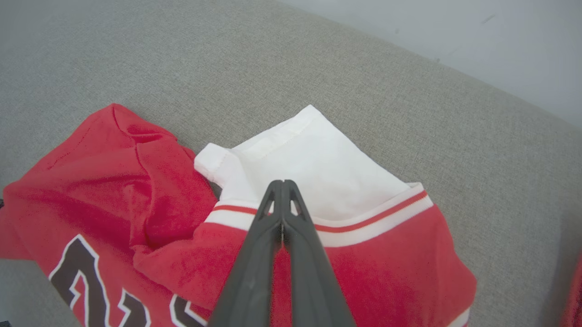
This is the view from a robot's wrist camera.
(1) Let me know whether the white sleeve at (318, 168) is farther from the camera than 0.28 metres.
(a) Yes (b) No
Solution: (b)
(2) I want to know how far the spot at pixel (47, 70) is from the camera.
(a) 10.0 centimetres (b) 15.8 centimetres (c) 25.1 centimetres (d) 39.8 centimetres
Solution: (c)
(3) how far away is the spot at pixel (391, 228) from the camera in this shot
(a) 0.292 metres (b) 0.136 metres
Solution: (b)
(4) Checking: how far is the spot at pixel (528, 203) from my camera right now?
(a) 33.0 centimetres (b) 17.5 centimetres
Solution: (b)
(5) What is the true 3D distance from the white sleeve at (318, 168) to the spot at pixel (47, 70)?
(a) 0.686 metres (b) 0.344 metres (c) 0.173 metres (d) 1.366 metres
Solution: (b)
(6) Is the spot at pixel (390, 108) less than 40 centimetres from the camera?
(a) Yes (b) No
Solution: (a)
